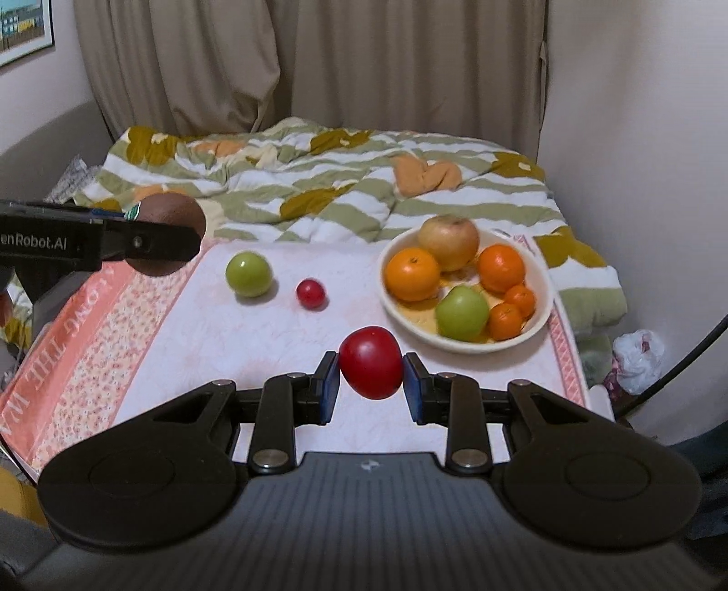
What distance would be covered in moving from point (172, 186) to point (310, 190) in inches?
18.29

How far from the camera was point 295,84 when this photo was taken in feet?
4.119

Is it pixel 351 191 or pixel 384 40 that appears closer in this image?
pixel 351 191

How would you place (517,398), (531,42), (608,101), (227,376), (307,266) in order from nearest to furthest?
(517,398), (227,376), (307,266), (608,101), (531,42)

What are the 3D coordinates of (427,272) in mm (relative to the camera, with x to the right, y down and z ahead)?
(59, -11, 347)

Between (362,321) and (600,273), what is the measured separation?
1.539 feet

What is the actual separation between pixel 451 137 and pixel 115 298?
4.081 ft

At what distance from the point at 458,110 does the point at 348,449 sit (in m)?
1.447

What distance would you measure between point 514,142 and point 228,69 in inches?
50.60

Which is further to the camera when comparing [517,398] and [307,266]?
[307,266]

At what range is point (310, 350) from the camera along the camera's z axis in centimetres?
33.7

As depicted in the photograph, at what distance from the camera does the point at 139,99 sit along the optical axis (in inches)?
46.96

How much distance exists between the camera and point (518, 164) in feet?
3.445

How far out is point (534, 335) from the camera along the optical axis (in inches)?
13.30

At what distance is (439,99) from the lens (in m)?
1.295

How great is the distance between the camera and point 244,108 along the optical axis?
4.195 feet

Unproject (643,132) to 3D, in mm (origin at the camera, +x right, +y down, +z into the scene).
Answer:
(685, -378, 583)

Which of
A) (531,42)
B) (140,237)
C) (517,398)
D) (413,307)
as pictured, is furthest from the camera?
(531,42)

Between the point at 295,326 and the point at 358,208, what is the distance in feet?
1.603

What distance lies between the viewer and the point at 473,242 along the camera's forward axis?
372mm

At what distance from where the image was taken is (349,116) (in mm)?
1399

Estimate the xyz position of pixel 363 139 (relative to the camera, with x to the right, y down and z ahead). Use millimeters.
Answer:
(-23, -535, 1198)

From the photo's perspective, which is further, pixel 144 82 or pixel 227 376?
pixel 144 82
